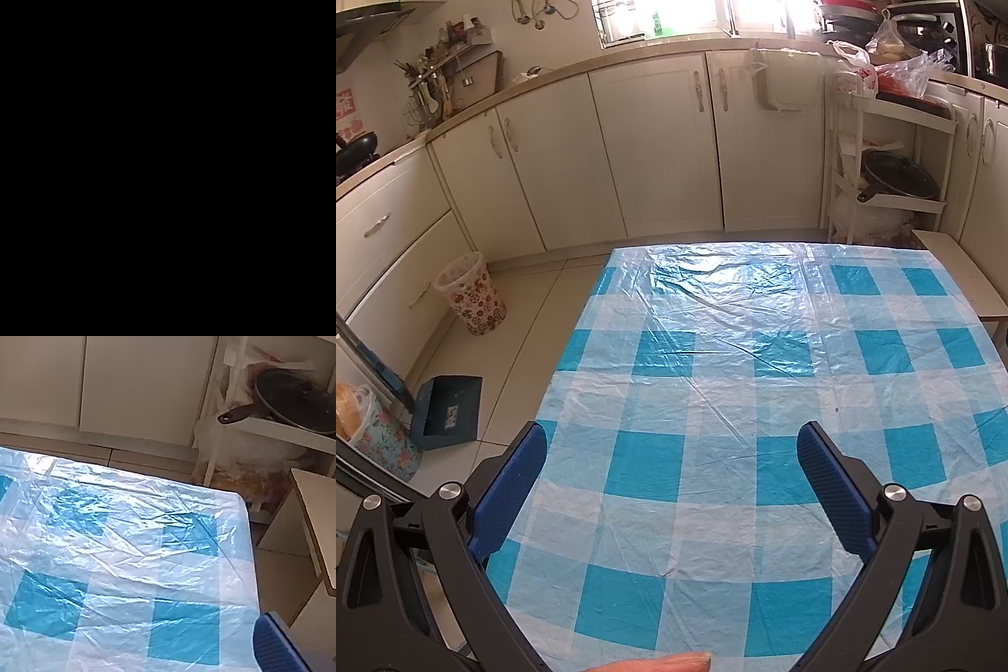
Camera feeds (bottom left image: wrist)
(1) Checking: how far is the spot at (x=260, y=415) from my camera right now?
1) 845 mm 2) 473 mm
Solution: 1) 845 mm
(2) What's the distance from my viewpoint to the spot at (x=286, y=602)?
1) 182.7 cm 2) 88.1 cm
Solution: 2) 88.1 cm
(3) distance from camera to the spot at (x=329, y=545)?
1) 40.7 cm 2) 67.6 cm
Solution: 2) 67.6 cm
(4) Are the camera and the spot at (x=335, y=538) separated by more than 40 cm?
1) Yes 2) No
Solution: 1) Yes
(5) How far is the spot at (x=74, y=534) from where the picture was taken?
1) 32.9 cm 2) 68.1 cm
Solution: 1) 32.9 cm
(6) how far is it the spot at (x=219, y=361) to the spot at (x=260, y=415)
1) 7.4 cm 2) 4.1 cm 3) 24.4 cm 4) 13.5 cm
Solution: 3) 24.4 cm
